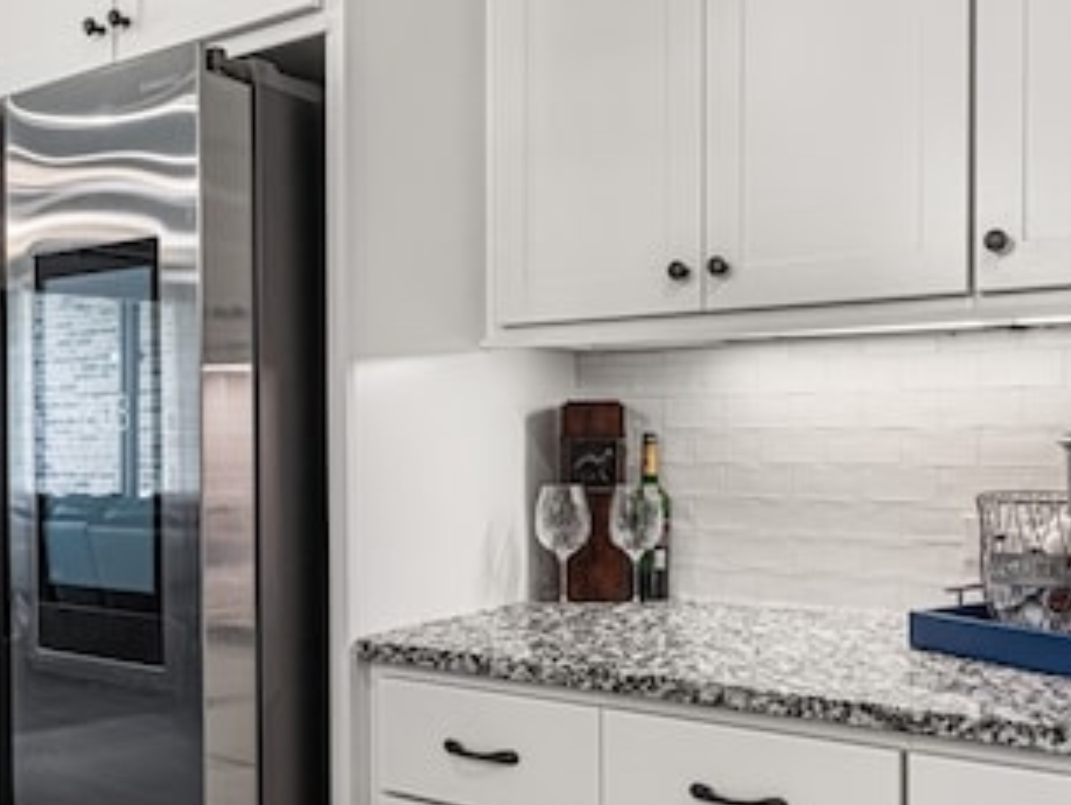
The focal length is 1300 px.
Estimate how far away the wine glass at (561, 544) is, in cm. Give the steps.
Edge pixels: (562, 482), (562, 600)
Physical size ≈ 20.7 cm
Apparent size = 600 - 482 = 118 px
Depth = focal length · physical size / apparent size = 1300 · 20.7 / 118 = 228.1 cm
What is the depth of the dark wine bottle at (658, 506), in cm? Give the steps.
Edge pixels: (655, 432), (651, 602)
Physical size ≈ 31.8 cm
Apparent size = √((655 - 651)² + (602 - 432)²) = 170 px
Depth = focal length · physical size / apparent size = 1300 · 31.8 / 170 = 243.2 cm
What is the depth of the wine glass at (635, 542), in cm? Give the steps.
Edge pixels: (639, 484), (639, 601)
Physical size ≈ 21.1 cm
Apparent size = 601 - 484 = 117 px
Depth = focal length · physical size / apparent size = 1300 · 21.1 / 117 = 234.4 cm
